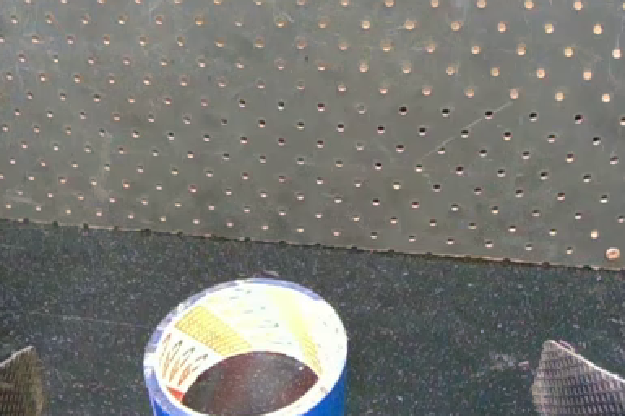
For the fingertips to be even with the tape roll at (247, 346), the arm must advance 0.14 m.
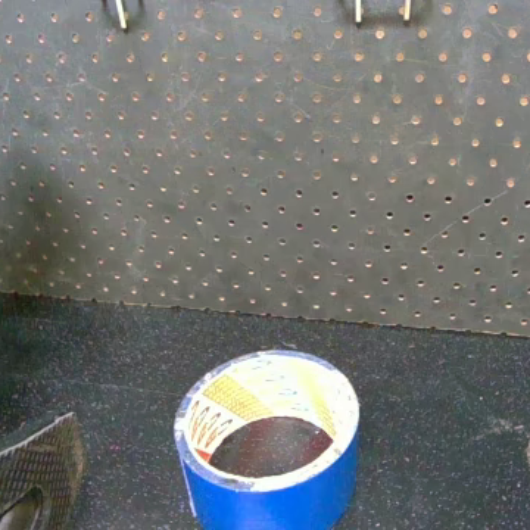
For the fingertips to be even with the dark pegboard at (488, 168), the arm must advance 0.23 m.
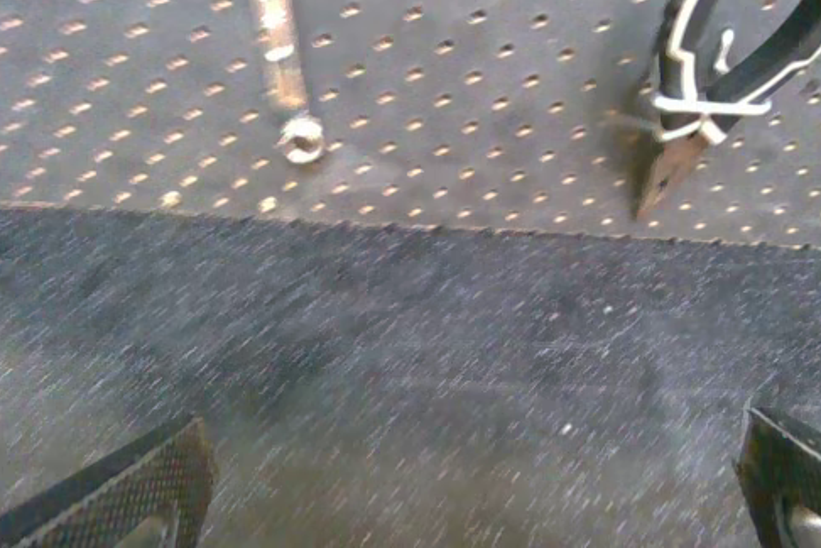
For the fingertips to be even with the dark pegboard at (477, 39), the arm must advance 0.17 m.
